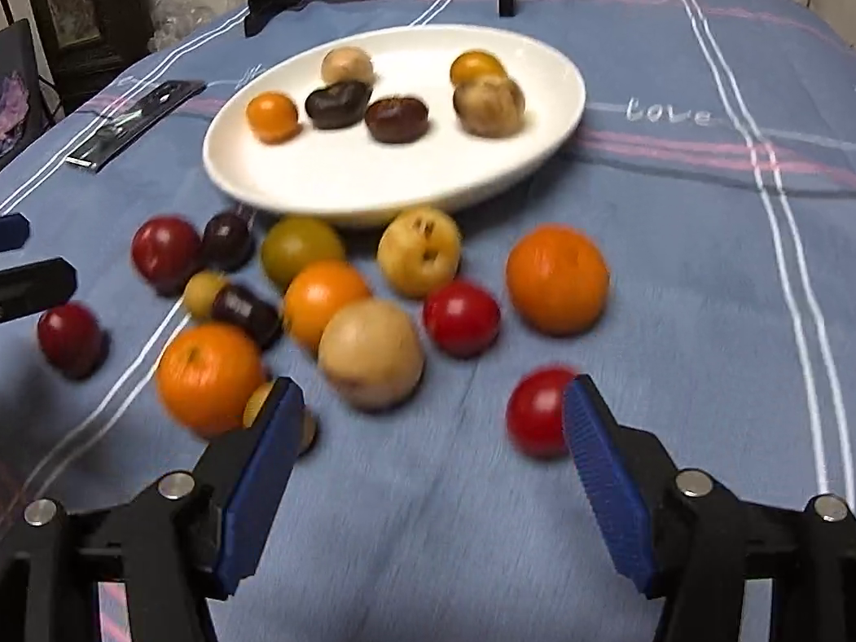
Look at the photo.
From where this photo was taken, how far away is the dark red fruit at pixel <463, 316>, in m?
Its depth is about 0.192 meters.
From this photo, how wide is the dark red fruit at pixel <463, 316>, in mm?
Roughly 29 millimeters.
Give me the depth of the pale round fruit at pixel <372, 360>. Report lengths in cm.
That's 16.9 centimeters.
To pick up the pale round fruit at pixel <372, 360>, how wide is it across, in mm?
That'd be about 36 millimeters.
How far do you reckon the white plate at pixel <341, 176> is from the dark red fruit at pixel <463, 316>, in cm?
It comes to 14.9 centimeters.
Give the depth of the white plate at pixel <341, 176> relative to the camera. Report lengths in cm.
About 30.2 centimeters from the camera.
